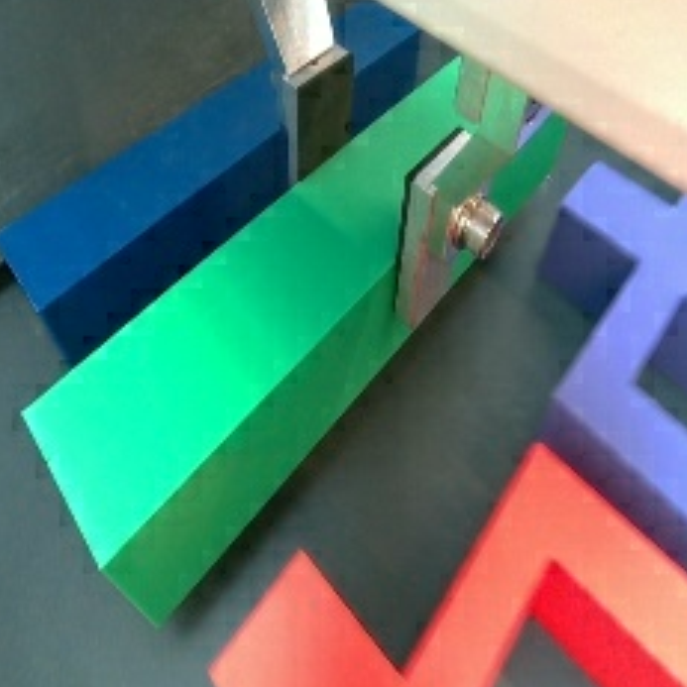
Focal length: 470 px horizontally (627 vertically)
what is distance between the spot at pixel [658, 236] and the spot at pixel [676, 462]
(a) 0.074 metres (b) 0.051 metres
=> a
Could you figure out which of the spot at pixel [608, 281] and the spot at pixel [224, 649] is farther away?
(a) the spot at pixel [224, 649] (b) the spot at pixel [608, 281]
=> b
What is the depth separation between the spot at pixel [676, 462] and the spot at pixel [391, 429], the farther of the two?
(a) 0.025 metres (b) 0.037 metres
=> b
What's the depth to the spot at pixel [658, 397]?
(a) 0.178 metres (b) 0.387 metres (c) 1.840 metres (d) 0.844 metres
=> a
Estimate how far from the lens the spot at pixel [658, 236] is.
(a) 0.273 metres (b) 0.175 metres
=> b
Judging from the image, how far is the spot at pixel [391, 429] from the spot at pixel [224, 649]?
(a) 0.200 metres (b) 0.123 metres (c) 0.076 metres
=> c
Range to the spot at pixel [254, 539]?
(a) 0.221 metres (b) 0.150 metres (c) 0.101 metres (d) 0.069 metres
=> b
